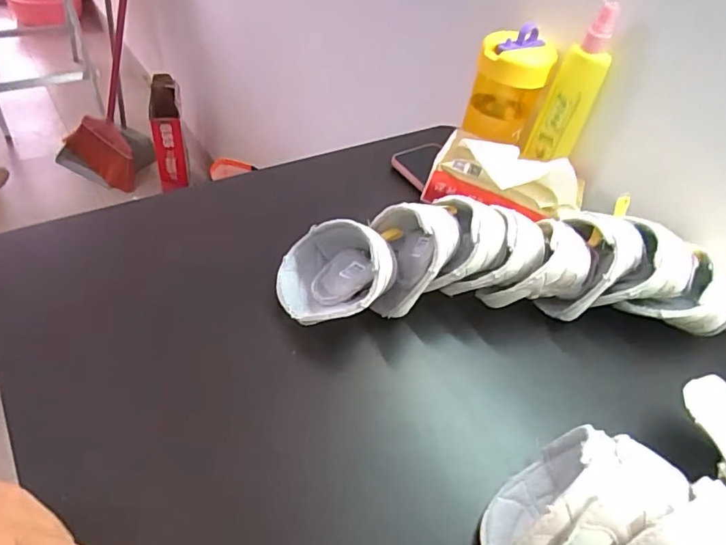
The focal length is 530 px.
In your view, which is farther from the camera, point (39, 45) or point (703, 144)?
point (39, 45)

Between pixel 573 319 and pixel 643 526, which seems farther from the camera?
pixel 573 319

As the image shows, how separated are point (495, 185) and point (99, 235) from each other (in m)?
0.390

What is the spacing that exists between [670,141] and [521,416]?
0.367 metres

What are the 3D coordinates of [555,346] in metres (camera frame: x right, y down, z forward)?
(0.170, 0.066, 0.480)

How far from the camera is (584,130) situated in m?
0.582

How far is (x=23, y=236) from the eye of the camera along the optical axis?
1.545ft

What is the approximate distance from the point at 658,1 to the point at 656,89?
0.093 metres

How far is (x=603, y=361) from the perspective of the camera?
480 mm

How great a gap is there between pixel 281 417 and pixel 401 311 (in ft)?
0.438

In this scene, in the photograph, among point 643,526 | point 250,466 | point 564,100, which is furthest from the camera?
point 564,100

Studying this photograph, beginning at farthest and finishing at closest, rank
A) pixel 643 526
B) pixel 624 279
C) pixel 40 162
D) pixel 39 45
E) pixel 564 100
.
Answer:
pixel 39 45
pixel 40 162
pixel 564 100
pixel 624 279
pixel 643 526

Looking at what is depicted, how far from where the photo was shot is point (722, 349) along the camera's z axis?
1.664 feet

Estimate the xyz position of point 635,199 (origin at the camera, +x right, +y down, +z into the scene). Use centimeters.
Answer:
(31.7, -8.6, 63.5)

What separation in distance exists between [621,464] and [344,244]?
270mm

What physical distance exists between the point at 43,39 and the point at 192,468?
102.04 inches

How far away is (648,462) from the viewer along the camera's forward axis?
322 millimetres

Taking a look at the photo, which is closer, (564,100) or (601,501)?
(601,501)

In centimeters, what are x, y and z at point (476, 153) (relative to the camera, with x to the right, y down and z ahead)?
(11.6, -12.2, 54.7)

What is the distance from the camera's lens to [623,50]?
0.520 metres

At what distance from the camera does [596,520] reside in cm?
29.4

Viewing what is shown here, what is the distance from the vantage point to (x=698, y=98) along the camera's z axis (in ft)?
1.820

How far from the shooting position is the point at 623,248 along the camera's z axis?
0.461 metres
